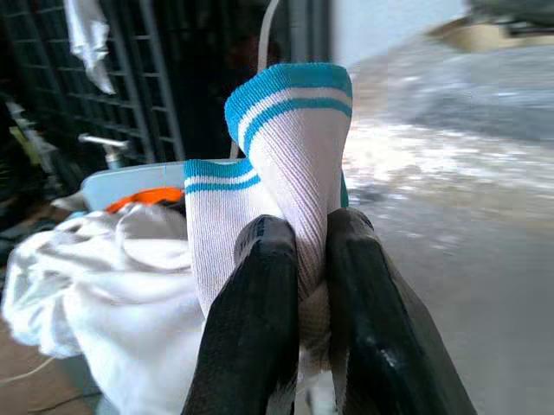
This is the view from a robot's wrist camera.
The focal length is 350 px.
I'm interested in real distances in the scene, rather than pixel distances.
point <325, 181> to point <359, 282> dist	3 centimeters
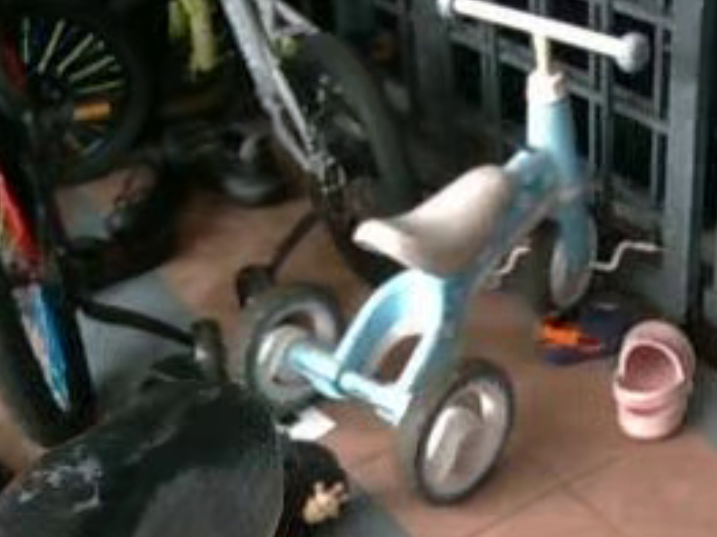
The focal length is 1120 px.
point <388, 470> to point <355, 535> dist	11 centimeters
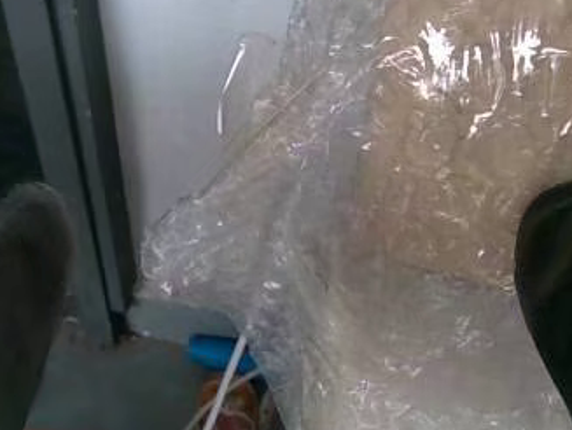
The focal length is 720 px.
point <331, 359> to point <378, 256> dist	3 centimeters
